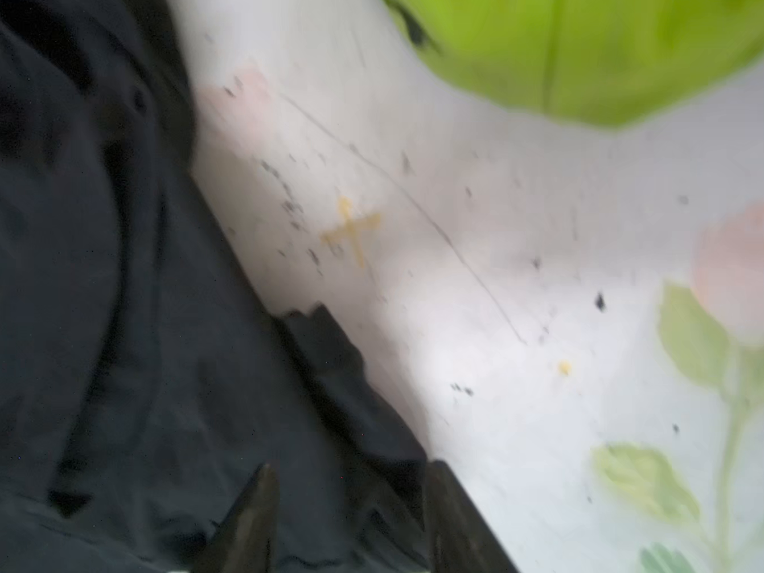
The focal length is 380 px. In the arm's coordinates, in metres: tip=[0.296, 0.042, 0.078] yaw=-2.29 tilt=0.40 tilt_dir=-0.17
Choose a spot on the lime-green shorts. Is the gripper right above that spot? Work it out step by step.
Lime-green shorts: at (584, 3)
Spot straight below the gripper: (381, 373)
Gap right in the image ≈ 0.039 m
Gap up in the image ≈ 0.090 m
Image right, in the arm's axes = (cos(yaw), sin(yaw)) = (cos(-2.29), sin(-2.29)) = (-0.659, -0.752)
Image up, in the arm's axes = (-sin(yaw), cos(yaw)) = (0.752, -0.659)
Move = gap right × image right + gap up × image up = 0.039 × (-0.659, -0.752) + 0.090 × (0.752, -0.659) = (0.042, -0.089) m
Goal = tip + move = (0.296, 0.042) + (0.042, -0.089) = (0.338, -0.047) m
Length of the move = √(0.042² + (-0.089)²) = 0.098 m
Lined up (within 0.02 m)? 0.098 ≥ 0.02, so no
